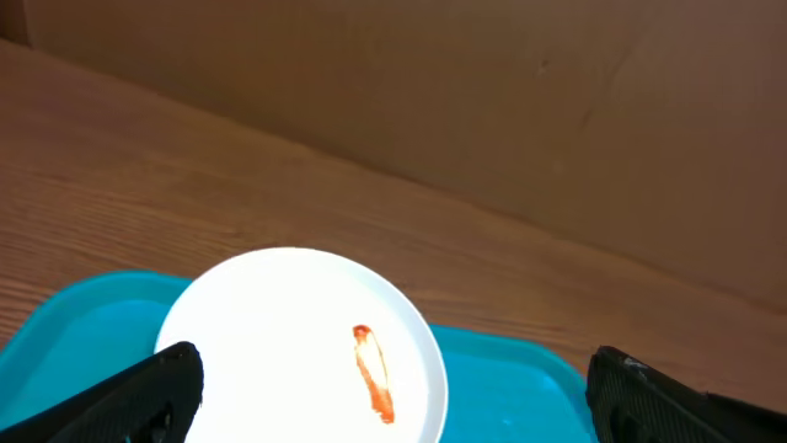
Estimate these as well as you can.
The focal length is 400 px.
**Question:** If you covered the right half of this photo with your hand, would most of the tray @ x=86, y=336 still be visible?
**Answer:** yes

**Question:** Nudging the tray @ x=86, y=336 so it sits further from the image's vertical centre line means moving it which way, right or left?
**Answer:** left

